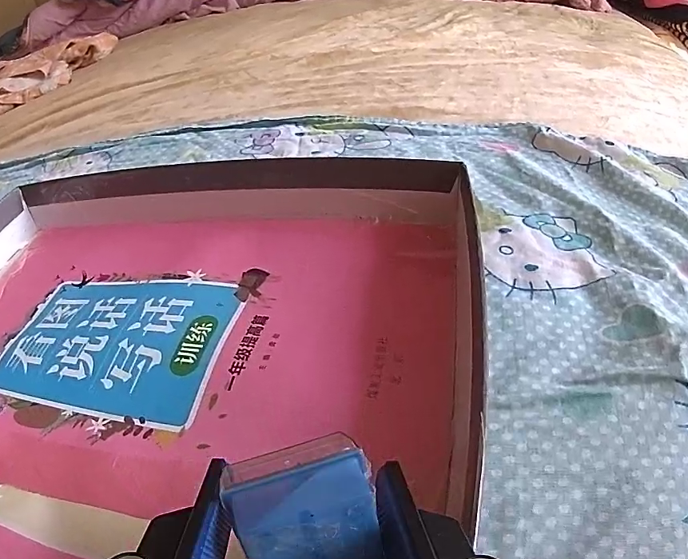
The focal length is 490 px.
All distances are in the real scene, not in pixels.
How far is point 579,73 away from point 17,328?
2.163ft

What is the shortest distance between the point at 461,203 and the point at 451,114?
0.211m

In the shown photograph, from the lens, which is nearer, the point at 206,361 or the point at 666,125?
the point at 206,361

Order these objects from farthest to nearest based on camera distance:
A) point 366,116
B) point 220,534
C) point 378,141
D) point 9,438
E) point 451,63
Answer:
point 451,63, point 366,116, point 378,141, point 9,438, point 220,534

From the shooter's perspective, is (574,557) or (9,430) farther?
(9,430)

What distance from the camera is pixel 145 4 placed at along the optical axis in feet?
3.959

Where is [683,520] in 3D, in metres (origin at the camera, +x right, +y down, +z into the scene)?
(0.116, 0.073, 0.119)

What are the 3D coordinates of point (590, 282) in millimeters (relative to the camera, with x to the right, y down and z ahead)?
(121, -2, 220)

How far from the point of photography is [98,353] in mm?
198

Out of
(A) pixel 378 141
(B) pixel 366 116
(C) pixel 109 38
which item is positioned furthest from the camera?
(C) pixel 109 38

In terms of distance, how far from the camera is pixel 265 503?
0.291ft

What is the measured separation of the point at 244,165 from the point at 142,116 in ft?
1.002

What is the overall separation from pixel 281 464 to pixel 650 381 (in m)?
0.150

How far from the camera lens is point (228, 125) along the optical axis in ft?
1.336

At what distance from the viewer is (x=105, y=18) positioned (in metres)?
1.183

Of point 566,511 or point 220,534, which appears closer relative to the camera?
point 220,534

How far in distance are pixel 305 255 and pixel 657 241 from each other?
201 mm

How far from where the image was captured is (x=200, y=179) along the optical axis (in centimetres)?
27.4

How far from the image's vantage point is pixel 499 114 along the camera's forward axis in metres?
0.416

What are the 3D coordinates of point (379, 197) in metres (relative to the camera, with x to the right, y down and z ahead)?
(0.019, -0.044, 0.260)

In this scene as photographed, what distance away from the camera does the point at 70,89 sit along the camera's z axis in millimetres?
765

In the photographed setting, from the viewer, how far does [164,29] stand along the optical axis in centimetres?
116.8

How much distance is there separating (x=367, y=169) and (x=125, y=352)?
0.495ft
